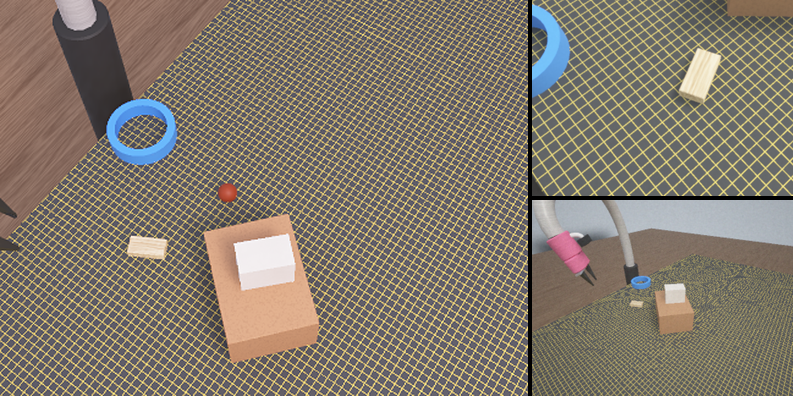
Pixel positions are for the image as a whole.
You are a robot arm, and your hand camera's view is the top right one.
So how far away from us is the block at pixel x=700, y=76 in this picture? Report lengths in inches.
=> ~10.6 in.
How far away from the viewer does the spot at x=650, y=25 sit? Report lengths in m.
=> ~0.313 m.
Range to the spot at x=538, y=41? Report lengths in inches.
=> ~12.5 in.
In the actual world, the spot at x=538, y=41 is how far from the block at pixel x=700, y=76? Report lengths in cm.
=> ~17.5 cm.
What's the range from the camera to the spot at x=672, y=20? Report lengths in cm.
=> ~31.4 cm.
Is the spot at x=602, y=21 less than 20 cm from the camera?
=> Nope.
